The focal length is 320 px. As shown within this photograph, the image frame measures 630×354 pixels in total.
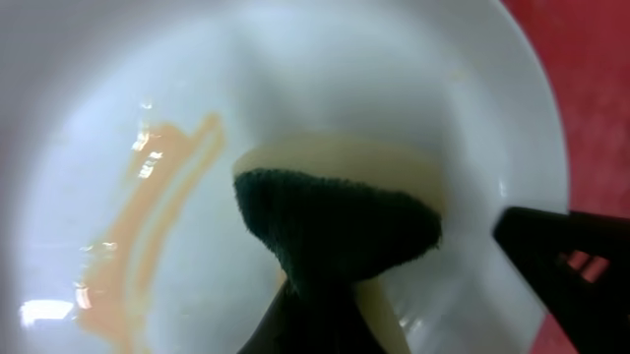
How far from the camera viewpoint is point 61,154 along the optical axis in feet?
0.25

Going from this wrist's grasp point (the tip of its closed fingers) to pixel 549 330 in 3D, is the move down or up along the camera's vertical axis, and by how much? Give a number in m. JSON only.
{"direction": "down", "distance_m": 0.040}

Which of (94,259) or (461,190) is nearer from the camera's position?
(94,259)

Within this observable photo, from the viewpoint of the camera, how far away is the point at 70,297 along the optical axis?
0.285 ft

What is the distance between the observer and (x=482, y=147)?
115mm

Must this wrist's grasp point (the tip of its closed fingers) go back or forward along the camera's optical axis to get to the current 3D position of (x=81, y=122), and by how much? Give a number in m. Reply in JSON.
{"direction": "back", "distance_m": 0.018}

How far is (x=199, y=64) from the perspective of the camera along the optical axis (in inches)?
3.26

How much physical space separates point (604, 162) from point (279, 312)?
170 mm

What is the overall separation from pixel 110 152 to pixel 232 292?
0.05 meters

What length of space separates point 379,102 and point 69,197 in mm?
89

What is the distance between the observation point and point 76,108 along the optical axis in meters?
0.08

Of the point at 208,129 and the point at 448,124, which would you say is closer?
the point at 208,129

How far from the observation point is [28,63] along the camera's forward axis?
70 mm

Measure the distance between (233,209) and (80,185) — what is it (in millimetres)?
39

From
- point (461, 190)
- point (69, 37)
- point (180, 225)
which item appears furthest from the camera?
point (461, 190)

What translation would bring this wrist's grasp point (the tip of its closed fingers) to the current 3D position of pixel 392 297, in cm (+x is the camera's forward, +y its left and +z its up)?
(2.1, -2.9, -1.0)

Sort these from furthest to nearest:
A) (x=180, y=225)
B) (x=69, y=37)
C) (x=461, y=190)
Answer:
(x=461, y=190), (x=180, y=225), (x=69, y=37)

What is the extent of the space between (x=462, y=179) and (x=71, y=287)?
12.7 cm

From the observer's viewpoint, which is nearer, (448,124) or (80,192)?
(80,192)

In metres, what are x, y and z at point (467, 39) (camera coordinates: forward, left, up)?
(0.103, -0.049, 0.045)

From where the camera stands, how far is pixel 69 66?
0.240ft

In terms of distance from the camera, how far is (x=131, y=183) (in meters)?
0.09

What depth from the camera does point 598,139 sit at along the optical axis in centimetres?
14.5

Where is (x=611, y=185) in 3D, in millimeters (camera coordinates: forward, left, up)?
(155, -145, -3)

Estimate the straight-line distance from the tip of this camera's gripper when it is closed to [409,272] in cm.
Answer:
4.2

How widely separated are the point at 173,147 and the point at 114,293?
1.81 inches

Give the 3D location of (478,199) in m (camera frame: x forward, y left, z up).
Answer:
(0.118, -0.060, -0.008)
